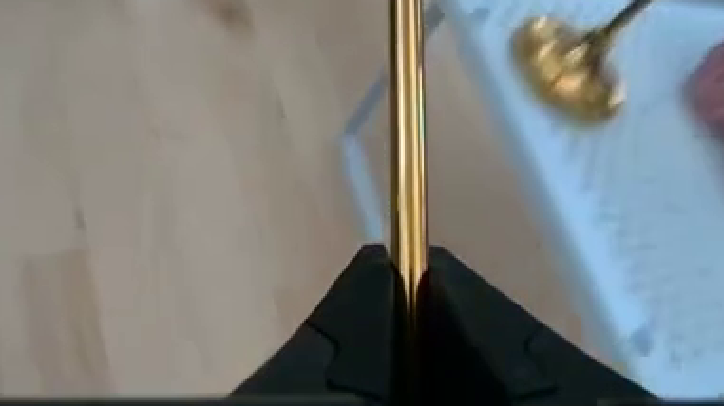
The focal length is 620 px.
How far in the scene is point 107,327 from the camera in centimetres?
31.7

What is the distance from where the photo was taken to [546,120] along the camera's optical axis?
11.52 inches

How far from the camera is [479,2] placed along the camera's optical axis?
1.043 feet

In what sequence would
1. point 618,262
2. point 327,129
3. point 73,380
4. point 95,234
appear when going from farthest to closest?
point 327,129, point 95,234, point 73,380, point 618,262

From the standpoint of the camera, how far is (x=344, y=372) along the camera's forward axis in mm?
64

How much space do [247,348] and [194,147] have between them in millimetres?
131

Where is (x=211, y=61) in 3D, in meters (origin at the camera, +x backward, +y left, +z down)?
(-0.426, 0.106, -0.100)

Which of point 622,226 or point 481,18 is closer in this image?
point 622,226

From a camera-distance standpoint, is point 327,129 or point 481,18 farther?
point 327,129

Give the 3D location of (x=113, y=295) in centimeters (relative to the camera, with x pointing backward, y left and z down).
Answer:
(-32.6, 13.2, 4.8)

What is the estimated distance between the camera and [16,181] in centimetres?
33.2

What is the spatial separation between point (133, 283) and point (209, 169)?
8.7 cm

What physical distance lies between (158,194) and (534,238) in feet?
0.903

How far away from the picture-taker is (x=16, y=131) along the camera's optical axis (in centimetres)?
34.5

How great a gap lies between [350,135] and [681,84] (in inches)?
8.42

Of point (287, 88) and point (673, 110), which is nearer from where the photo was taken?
point (673, 110)

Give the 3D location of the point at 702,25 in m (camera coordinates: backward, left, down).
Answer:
(-0.415, -0.232, -0.121)

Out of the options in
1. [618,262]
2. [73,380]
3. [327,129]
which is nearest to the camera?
[618,262]

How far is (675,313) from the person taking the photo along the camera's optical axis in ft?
0.863

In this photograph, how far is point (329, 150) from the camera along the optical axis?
43.1cm

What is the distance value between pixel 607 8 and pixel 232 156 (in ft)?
0.822

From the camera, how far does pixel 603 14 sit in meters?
0.367

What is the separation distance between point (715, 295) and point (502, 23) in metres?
0.163
